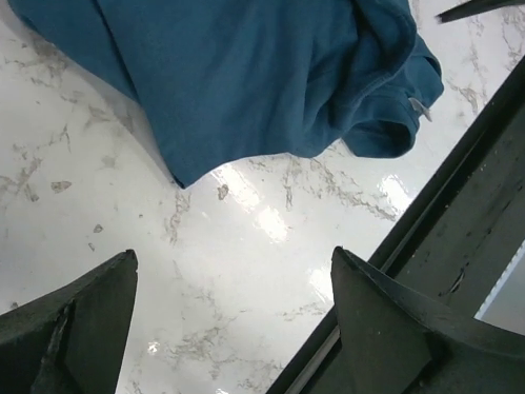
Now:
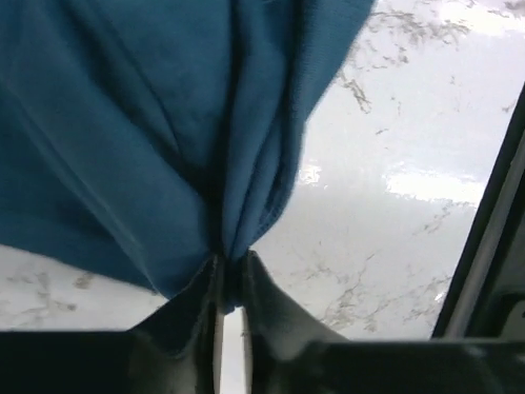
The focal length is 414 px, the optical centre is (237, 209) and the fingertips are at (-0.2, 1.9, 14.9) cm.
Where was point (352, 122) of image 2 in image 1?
[278, 210]
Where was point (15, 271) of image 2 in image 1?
[25, 144]
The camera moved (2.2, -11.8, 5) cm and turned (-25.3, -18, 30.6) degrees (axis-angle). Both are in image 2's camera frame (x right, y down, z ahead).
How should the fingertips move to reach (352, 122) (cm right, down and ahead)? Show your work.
Match in image 1: (278, 210)
Lens distortion: small
Without the rotation = (278, 210) rotated by (25.3, 18, -30.6) degrees = (365, -53)
Shift in y = -53 - 122 = -175 px
Pixels from centre = -53 - 209 = -262 px
Depth = (focal length × move down - pixels from centre × move ahead) / shift = (414 × (-11.8) - (-262) × 5) / (-175) = (-4885.2 - (-1310)) / (-175) = -3575.2 / (-175) = 20.4 cm
Right of the camera = (x - centre x) × depth / focal length = (352 - 237) × 20.4 / 414 = 5.7 cm
Down from the camera = (y - centre y) × depth / focal length = (122 - 209) × 20.4 / 414 = -4.3 cm
Offset = (right, down, depth) - fingertips = (5.7, -4.3, 20.4) - (-0.2, 1.9, 14.9) = (5.9, -6.2, 5.5) cm
Would the fingertips close on that exact spot? no
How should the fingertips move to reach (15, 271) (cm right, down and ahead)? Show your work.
Match in image 1: (25, 144)
Lens distortion: small
Without the rotation = (25, 144) rotated by (25.3, 18, -30.6) degrees = (101, 51)
Shift in y = 51 - 271 = -220 px
Pixels from centre = 51 - 209 = -158 px
Depth = (focal length × move down - pixels from centre × move ahead) / shift = (414 × (-11.8) - (-158) × 5) / (-220) = (-4885.2 - (-790)) / (-220) = -4095.2 / (-220) = 18.6 cm
Right of the camera = (x - centre x) × depth / focal length = (15 - 237) × 18.6 / 414 = -10.0 cm
Down from the camera = (y - centre y) × depth / focal length = (271 - 209) × 18.6 / 414 = 2.8 cm
Offset = (right, down, depth) - fingertips = (-10.0, 2.8, 18.6) - (-0.2, 1.9, 14.9) = (-9.8, 0.9, 3.7) cm
Would the fingertips close on that exact spot? no
